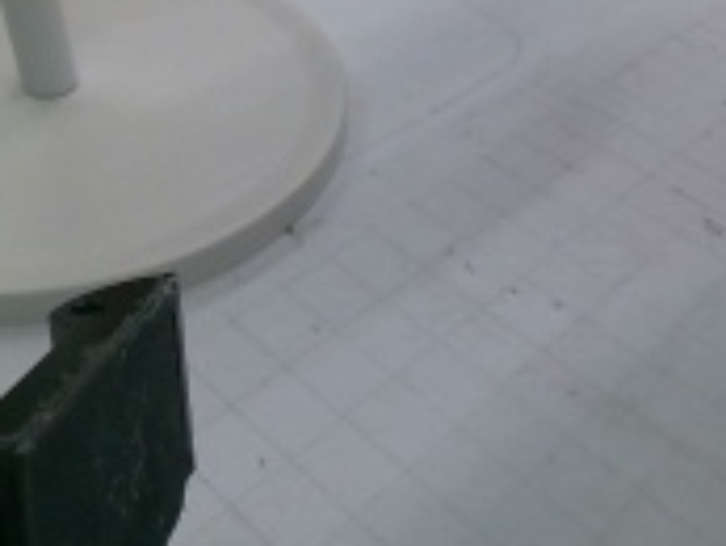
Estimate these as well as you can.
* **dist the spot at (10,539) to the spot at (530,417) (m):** 0.195
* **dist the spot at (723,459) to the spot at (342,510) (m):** 0.105
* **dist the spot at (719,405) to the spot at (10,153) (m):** 0.234
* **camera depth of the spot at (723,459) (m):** 0.240
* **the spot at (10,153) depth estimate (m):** 0.303
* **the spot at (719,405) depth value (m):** 0.254
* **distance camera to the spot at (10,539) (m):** 0.068
